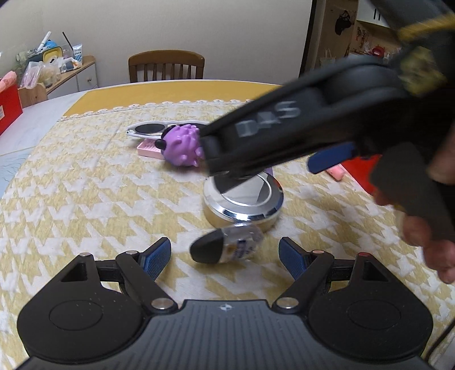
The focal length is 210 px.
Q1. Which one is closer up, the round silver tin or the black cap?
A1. Comparing the round silver tin with the black cap, the nearer to the camera is the black cap.

